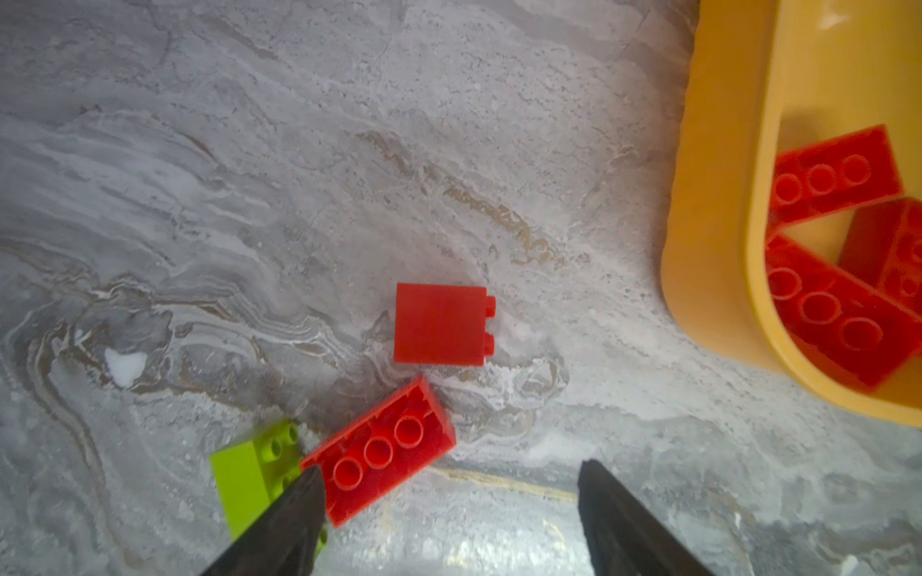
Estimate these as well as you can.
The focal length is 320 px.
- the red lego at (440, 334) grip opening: 3.8 cm
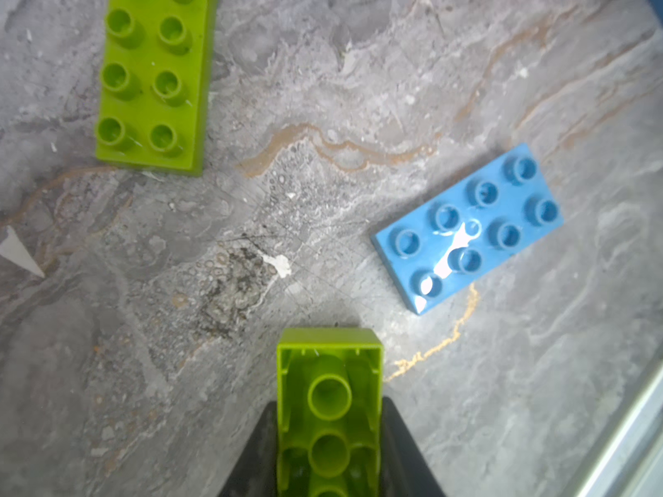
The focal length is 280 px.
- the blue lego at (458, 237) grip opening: 3.2 cm
